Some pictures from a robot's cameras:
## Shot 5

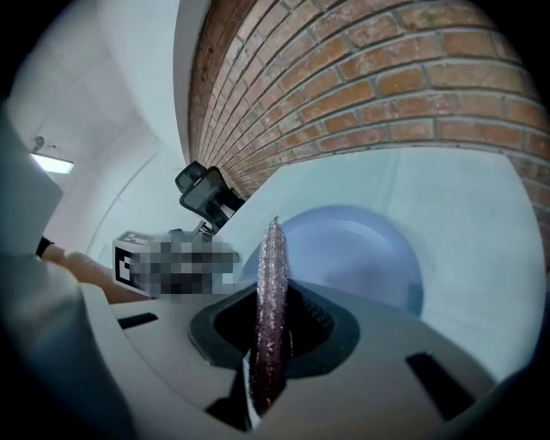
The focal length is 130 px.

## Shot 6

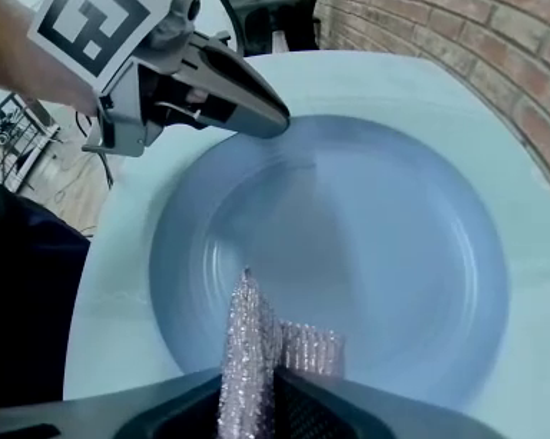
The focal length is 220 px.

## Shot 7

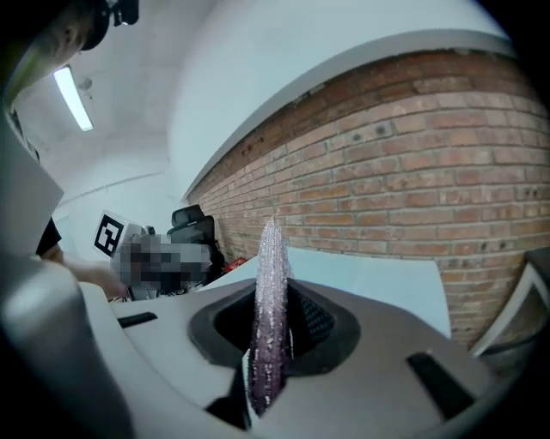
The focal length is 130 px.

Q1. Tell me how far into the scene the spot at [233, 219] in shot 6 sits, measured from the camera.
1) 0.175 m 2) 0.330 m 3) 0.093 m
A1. 1

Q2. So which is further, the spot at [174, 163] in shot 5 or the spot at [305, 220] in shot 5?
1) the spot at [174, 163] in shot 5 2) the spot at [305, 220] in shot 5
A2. 1

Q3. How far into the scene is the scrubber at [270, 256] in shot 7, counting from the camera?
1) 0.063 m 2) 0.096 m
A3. 2

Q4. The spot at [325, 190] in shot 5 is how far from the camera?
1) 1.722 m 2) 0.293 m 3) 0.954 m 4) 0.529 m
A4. 2

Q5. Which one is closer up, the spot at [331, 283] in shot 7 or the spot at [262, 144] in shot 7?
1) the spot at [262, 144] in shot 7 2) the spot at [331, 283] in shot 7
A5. 2

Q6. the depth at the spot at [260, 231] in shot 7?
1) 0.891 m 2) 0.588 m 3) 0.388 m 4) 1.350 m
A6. 1

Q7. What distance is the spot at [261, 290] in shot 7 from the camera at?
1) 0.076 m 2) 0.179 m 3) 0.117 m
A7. 1

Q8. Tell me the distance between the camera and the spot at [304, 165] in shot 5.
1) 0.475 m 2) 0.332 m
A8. 1

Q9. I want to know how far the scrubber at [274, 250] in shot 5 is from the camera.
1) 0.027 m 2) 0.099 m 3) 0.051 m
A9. 2

